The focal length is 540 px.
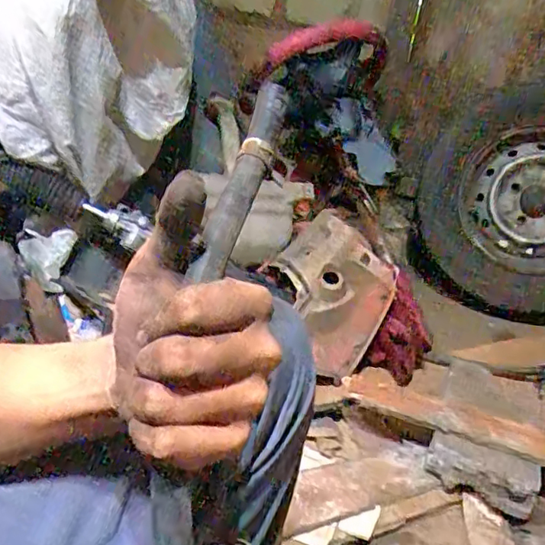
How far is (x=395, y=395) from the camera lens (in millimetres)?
939

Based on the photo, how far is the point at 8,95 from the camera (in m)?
0.913

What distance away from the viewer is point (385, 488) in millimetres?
846

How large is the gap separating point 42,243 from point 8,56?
34.3 centimetres

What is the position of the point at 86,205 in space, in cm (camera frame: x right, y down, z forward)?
(-35.1, -12.6, 102.0)

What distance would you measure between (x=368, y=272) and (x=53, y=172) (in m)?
0.610

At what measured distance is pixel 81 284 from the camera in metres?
1.073

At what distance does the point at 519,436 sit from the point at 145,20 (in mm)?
901

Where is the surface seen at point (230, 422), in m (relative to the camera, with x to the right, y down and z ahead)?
(-0.019, 0.068, 0.245)

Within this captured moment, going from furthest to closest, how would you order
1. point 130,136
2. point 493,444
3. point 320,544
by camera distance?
point 130,136
point 493,444
point 320,544

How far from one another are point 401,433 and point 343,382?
0.425ft

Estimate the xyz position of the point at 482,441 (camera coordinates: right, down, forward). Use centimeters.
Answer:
(33.5, 26.9, 86.5)

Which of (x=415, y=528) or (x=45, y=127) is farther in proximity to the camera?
(x=45, y=127)

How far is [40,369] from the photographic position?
12.56 inches

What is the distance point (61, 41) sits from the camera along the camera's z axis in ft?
2.840

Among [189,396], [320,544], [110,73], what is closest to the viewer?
[189,396]

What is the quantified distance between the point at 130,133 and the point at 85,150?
0.119 m

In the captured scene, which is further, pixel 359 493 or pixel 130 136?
pixel 130 136

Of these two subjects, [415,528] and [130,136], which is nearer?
[415,528]

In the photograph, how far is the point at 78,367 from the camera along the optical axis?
31.3 cm

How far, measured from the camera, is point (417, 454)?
0.907 meters

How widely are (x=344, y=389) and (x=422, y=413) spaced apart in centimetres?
13.8

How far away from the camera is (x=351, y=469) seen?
0.863 metres
